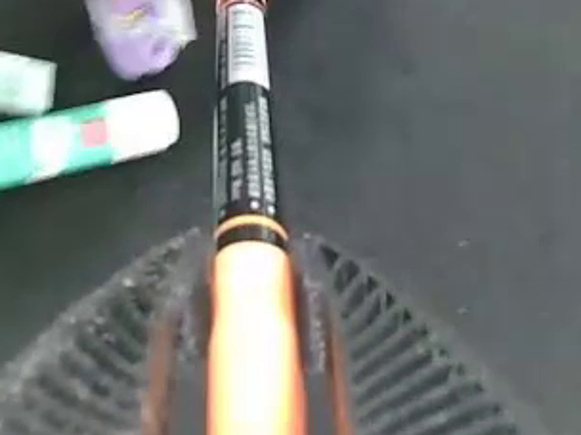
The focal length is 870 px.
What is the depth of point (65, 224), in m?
0.298
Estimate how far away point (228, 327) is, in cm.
12.3
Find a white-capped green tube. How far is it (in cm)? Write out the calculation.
Position in the image: (8, 155)
Opposite edges: (38, 119), (52, 177)
Apparent span = √((52 − 38)² + (177 − 119)²) = 60 px
True span ≈ 2.0 cm
Distance = focal length × true span / apparent span = 870 × 2.0 / 60 = 29.0 cm
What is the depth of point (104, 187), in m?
0.306
